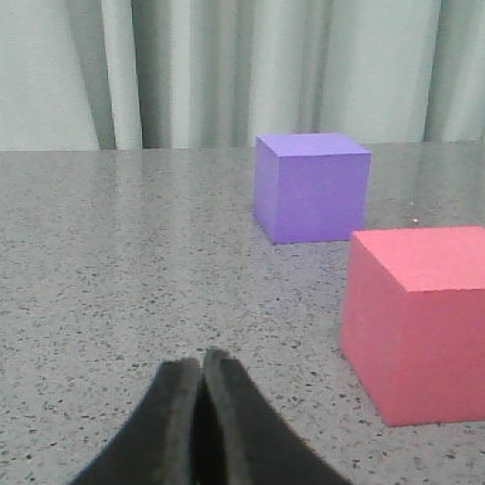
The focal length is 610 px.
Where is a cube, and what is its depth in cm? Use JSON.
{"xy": [450, 313], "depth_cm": 22.2}
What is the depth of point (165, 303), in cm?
33.1
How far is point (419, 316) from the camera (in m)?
0.221
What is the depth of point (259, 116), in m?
0.657
